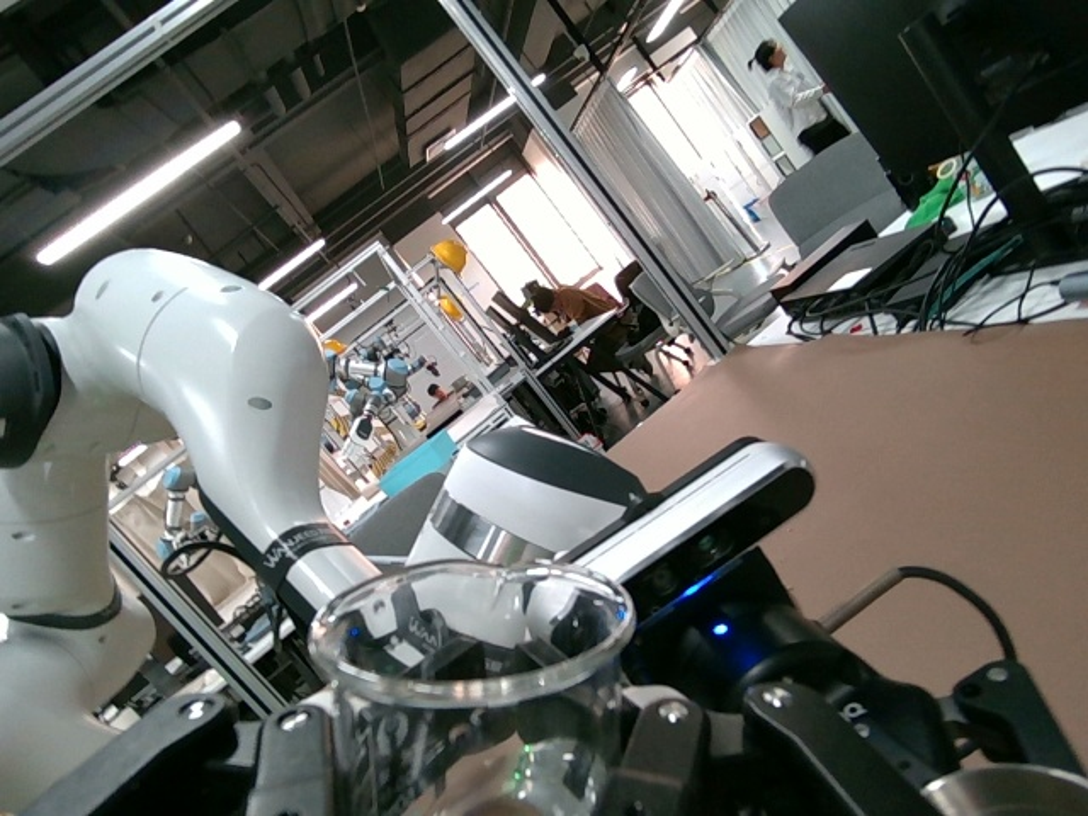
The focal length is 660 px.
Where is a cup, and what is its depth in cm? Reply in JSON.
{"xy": [473, 740], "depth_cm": 9.9}
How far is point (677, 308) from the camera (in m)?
1.386
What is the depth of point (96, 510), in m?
0.565
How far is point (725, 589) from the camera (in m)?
0.218
